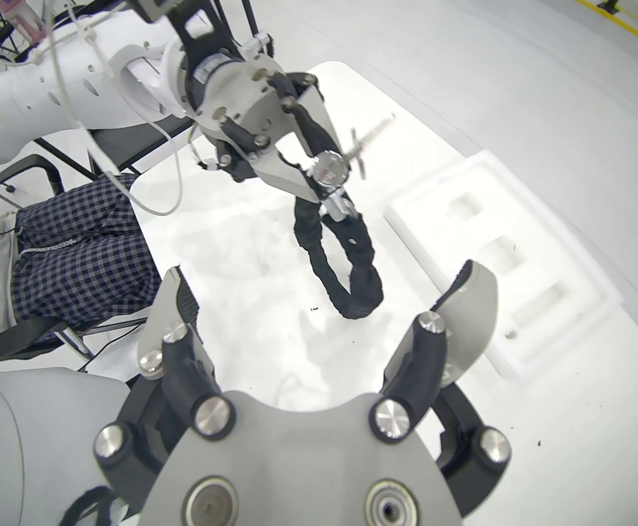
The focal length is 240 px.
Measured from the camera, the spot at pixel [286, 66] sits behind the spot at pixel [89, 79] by one hundred twenty-three centimetres.
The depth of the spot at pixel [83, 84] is twenty-one centimetres.
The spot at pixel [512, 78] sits one hundred nineteen centimetres from the camera.
